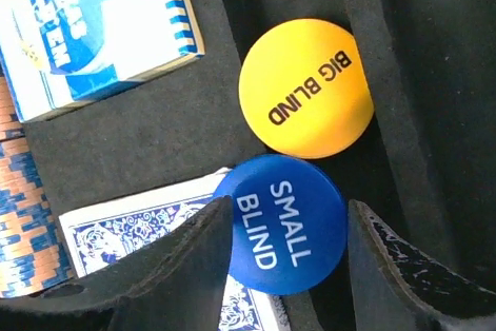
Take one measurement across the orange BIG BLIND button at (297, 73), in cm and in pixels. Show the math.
Physical size ≈ 4.7 cm
Edge pixels: (284, 23), (321, 157)
Size in pixels = √((321 − 284)² + (157 − 23)²) = 139 px
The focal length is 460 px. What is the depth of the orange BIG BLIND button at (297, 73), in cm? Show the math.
Distance = focal length × physical size / size in pixels = 460 × 4.7 / 139 = 15.6 cm
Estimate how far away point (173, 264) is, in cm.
8.9
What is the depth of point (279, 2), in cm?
16.9
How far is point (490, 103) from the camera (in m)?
0.151
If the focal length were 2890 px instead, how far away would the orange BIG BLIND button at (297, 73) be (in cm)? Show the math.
Distance = focal length × physical size / size in pixels = 2890 × 4.7 / 139 = 97.7 cm
